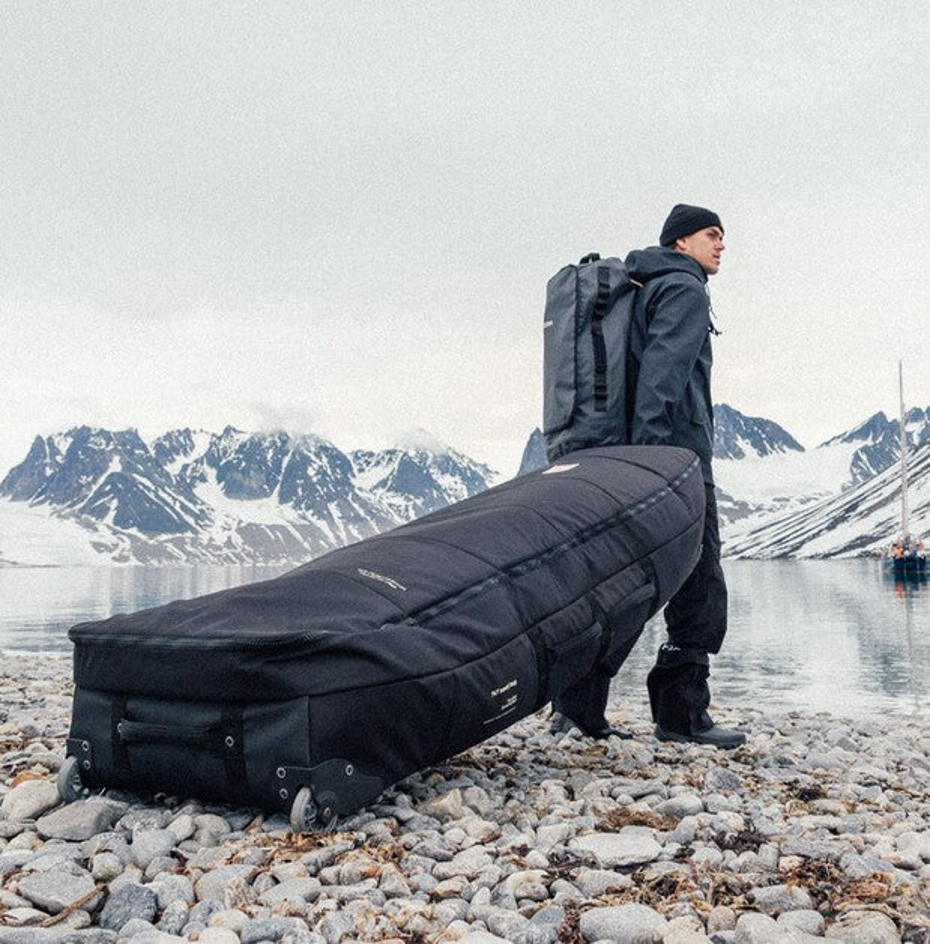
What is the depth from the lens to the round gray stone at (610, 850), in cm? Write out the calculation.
Opposite edges: (572, 853), (661, 844)
Real size across the line of sight ≈ 32.4 cm
Size in the image = √((661 − 572)² + (853 − 844)²) = 89 px
Focal length ≈ 970 px
Depth = focal length × real size / size in the image = 970 × 32.4 / 89 = 353.1 cm
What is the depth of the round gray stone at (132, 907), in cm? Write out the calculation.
Opposite edges: (102, 909), (158, 909)
Real size across the line of sight ≈ 17.5 cm
Size in the image = 158 − 102 = 56 px
Depth = focal length × real size / size in the image = 970 × 17.5 / 56 = 303.1 cm
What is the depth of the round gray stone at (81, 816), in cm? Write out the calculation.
Opposite edges: (39, 834), (127, 805)
Real size across the line of sight ≈ 36.8 cm
Size in the image = √((127 − 39)² + (834 − 805)²) = 93 px
Depth = focal length × real size / size in the image = 970 × 36.8 / 93 = 383.8 cm
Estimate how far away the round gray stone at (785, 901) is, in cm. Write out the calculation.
Opposite edges: (753, 904), (810, 896)
Real size across the line of sight ≈ 17.7 cm
Size in the image = √((810 − 753)² + (904 − 896)²) = 58 px
Depth = focal length × real size / size in the image = 970 × 17.7 / 58 = 296.0 cm
